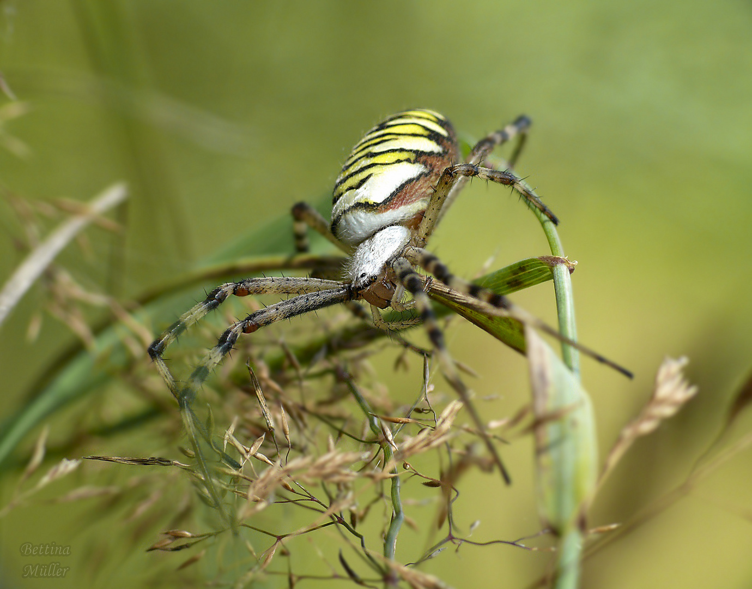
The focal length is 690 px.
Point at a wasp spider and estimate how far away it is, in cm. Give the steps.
Position in the image: (377, 241)
Edges: (170, 386), (528, 127)
Apparent size = √((528 - 170)² + (386 - 127)²) = 442 px
Physical size ≈ 3.3 cm
Distance from the camera = focal length · physical size / apparent size = 690 · 3.3 / 442 = 5.2 cm
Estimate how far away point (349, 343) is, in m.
0.04
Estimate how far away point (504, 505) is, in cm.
6.3
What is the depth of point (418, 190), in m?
0.05
